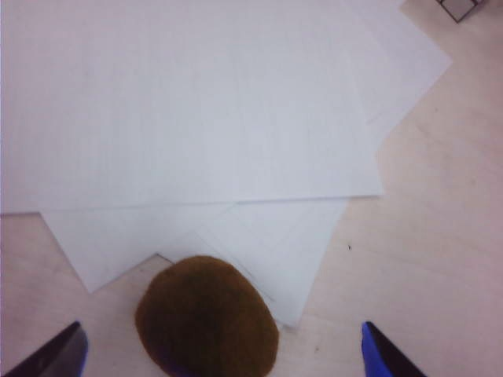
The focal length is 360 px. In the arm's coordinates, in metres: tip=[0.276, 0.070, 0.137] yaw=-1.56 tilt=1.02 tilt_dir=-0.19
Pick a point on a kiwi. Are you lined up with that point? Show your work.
Kiwi: at (206, 317)
Where the gripper would land if lowered straight down: (190, 336)
Offset right in the picture ≈ 0.006 m
Offset up in the picture ≈ 0.007 m
Picture right, in the arm's axes = (cos(yaw), sin(yaw)) = (cos(-1.56), sin(-1.56)) = (0.011, -1.000)
Picture up, in the arm's axes = (-sin(yaw), cos(yaw)) = (1.000, 0.011)
Move = offset right · picture right + offset up · picture up = 0.006 · (0.011, -1.000) + 0.007 · (1.000, 0.011) = (0.007, -0.006) m
Goal = tip + move = (0.276, 0.070) + (0.007, -0.006) = (0.283, 0.064) m
Length of the move = √(0.007² + (-0.006)²) = 0.009 m
Lined up (within 0.02 m)? 0.009 < 0.02, so yes
